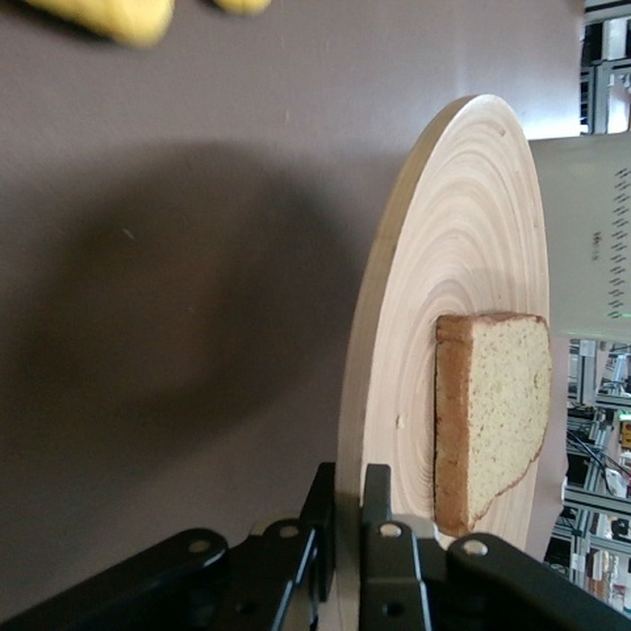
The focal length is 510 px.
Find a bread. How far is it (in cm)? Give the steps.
Position in the image: (492, 358)
Edges: (492, 501), (494, 315)
Apparent size = √((494 − 492)² + (501 − 315)²) = 186 px
Actual size ≈ 10.3 cm
Distance from the camera = focal length × actual size / apparent size = 510 × 10.3 / 186 = 28.2 cm
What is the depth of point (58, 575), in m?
0.18
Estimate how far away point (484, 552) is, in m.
0.11
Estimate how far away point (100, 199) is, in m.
0.18
